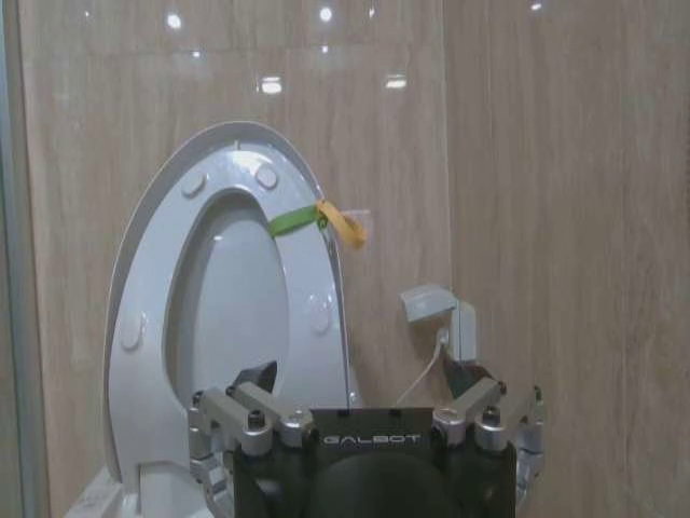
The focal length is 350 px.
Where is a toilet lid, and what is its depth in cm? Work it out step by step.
Pixel: (240, 166)
Edges: (109, 306), (340, 287)
Apparent span = √((340 - 109)² + (306 - 287)²) = 232 px
Physical span ≈ 37.7 cm
Distance from the camera = focal length × physical span / apparent span = 350 × 37.7 / 232 = 56.9 cm
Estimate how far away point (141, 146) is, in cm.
87.9
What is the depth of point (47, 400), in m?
0.878
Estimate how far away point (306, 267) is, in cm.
57.4
